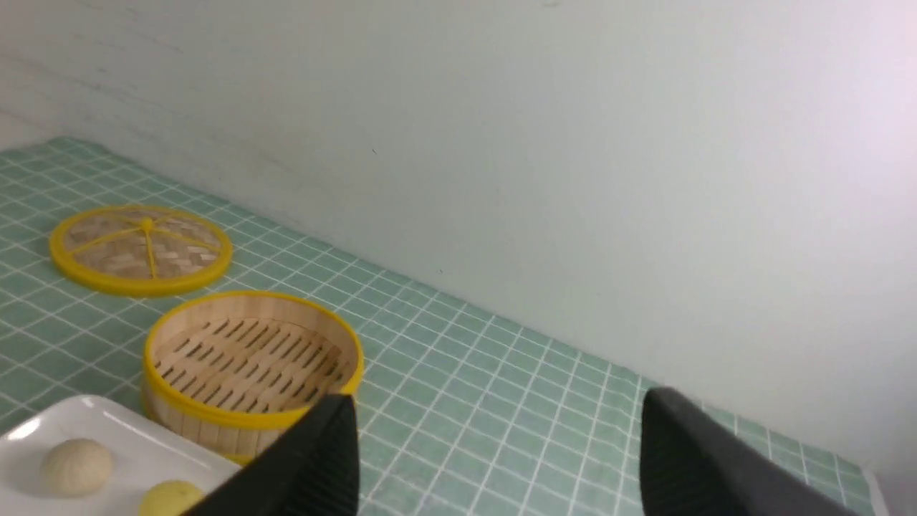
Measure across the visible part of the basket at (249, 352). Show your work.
Real size ~ 23.3 cm
Opposite edges: (154, 420), (329, 311)
Size in pixels = sqrt((329 - 154)**2 + (420 - 311)**2) = 206 px
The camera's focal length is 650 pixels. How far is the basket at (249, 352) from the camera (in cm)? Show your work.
Depth = focal length * real size / size in pixels = 650 * 23.3 / 206 = 73.5 cm
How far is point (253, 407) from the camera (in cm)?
68.1
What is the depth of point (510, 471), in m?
0.73
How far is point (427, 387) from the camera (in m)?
0.83
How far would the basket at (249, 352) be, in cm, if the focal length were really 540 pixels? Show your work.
Depth = focal length * real size / size in pixels = 540 * 23.3 / 206 = 61.1 cm
